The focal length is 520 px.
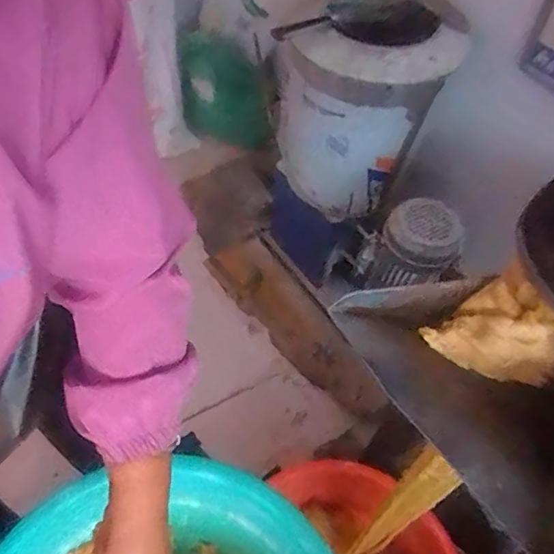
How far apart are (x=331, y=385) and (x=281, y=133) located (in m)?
0.65

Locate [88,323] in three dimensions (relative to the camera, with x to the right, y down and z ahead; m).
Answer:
(-0.145, 0.035, 0.392)

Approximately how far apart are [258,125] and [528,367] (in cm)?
146.1

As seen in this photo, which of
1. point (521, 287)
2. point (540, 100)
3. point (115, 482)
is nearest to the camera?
point (521, 287)

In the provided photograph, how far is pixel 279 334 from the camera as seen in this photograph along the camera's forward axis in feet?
4.75

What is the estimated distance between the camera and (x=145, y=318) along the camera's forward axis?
0.38m

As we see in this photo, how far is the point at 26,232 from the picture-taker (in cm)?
25.7

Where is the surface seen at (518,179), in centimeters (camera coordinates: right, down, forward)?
(54.2, -22.1, 123.1)

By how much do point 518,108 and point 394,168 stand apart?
0.888ft

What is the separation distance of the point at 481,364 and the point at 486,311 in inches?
1.30

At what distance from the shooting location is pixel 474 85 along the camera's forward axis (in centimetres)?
119.5

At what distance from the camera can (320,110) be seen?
1.07 meters

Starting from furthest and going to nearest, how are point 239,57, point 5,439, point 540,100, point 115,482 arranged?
point 239,57 > point 540,100 > point 5,439 > point 115,482

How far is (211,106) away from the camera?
1732 millimetres

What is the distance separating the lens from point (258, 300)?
4.948 feet

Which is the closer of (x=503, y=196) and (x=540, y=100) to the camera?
(x=540, y=100)

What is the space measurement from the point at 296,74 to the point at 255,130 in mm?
611

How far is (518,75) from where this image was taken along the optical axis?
107.0cm

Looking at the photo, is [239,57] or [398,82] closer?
[398,82]

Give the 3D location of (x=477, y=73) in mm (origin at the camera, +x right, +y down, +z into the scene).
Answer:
(430, -440, 1163)

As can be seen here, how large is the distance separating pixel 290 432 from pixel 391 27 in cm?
96.2

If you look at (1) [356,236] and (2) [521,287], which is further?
(1) [356,236]

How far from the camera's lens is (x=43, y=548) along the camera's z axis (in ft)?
1.98
